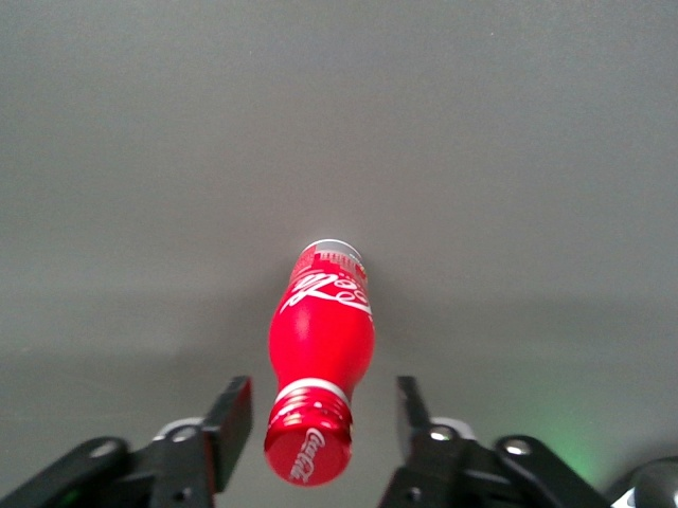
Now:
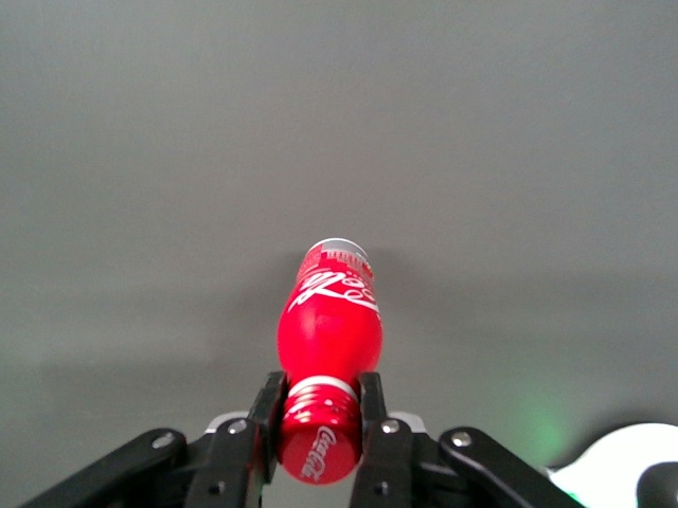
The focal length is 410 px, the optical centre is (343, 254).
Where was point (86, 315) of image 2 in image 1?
[19, 292]
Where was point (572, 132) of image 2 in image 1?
[632, 94]
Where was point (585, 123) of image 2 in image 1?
[648, 83]
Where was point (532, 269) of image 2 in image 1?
[570, 262]
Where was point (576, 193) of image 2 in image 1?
[631, 171]
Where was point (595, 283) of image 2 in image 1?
[645, 283]
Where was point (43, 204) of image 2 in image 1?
out of view
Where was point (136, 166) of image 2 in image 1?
[89, 105]
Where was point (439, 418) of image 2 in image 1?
hidden
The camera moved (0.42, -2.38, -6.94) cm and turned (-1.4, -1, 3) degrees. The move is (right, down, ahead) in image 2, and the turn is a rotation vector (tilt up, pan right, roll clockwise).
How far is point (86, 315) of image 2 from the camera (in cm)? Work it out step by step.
Same point in image 1: (19, 292)
Lens distortion: small
With the camera's turn undone = (19, 292) rotated by (1.4, 1, -3) degrees = (33, 298)
Shift in x = 33 − 86 = -53 px
Pixels from centre = 33 − 343 = -310 px
Depth = (focal length × move right − pixels from centre × move ahead) / shift = (410 × 0.42 − (-310) × (-6.94)) / (-53) = (172.2 − 2151.4) / (-53) = -1979.2 / (-53) = 37.3 cm
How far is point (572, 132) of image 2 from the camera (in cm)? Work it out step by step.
Same point in image 1: (632, 94)
Lens distortion: small
With the camera's turn undone = (632, 94) rotated by (1.4, 1, -3) degrees = (637, 65)
Shift in y = 65 − 132 = -67 px
Pixels from centre = 65 − 254 = -189 px
Depth = (focal length × move down − pixels from centre × move ahead) / shift = (410 × (-2.38) − (-189) × (-6.94)) / (-67) = (-975.8 − 1311.66) / (-67) = -2287.46 / (-67) = 34.1 cm
